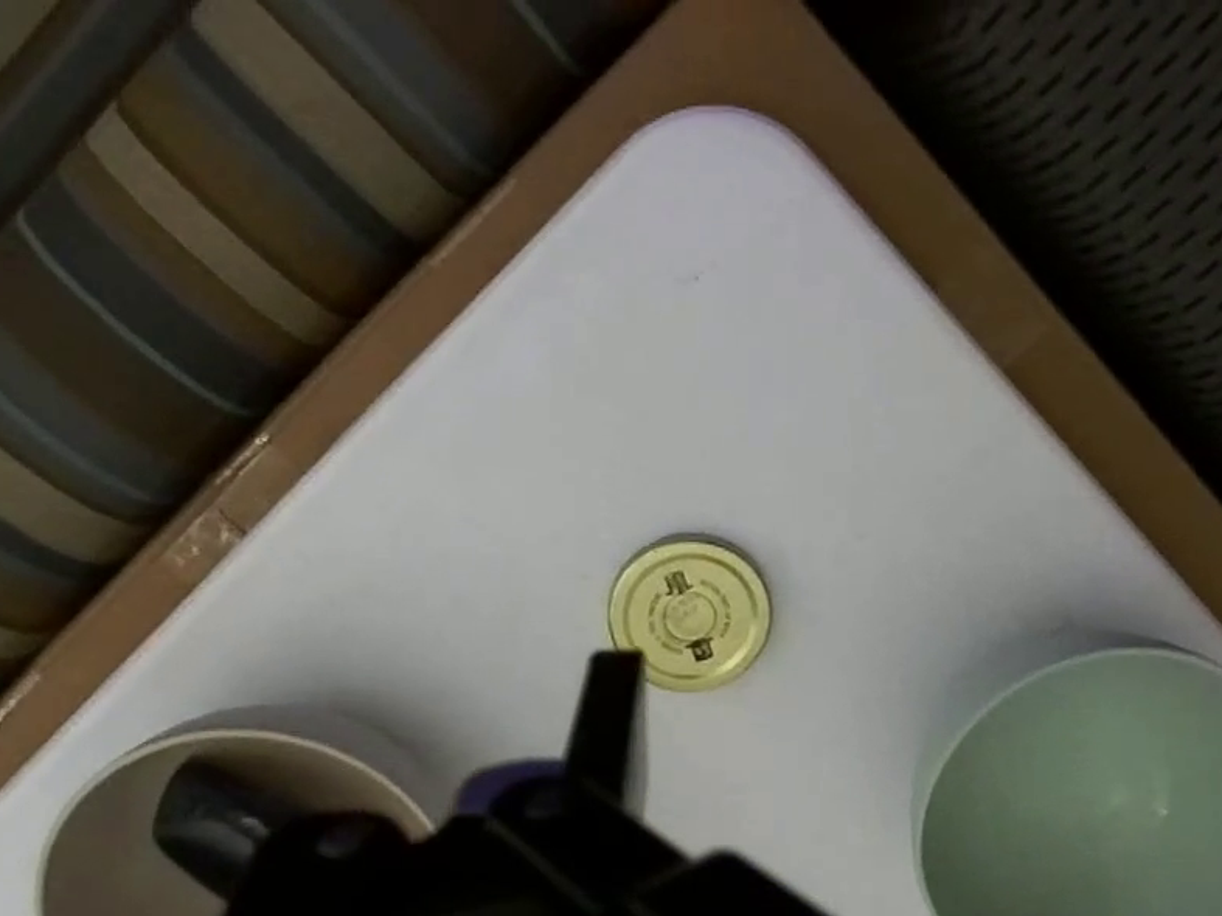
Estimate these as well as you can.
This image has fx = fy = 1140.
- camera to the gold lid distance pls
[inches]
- 17.9 inches
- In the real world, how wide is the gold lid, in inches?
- 2.5 inches
